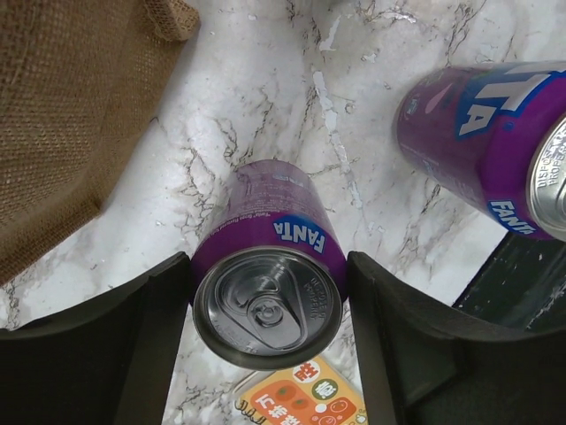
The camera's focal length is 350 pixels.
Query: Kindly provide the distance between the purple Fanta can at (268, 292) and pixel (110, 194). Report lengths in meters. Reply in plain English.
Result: The purple Fanta can at (268, 292) and pixel (110, 194) are 0.154m apart.
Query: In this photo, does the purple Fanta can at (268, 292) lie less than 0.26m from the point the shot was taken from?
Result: Yes
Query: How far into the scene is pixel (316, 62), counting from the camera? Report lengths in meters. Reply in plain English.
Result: In this image, the depth of pixel (316, 62) is roughly 0.199m.
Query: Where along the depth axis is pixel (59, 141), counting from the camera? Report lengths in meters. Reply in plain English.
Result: Pixel (59, 141) has a depth from the camera of 0.118m.
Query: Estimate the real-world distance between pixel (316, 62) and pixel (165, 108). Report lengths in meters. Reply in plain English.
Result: distance from pixel (316, 62) to pixel (165, 108) is roughly 0.092m
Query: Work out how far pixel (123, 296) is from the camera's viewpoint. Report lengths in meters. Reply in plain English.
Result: Pixel (123, 296) has a depth from the camera of 0.092m.
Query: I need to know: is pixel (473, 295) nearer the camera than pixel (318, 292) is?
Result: No
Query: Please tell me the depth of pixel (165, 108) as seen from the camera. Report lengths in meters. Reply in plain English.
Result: The camera is separated from pixel (165, 108) by 0.205m.
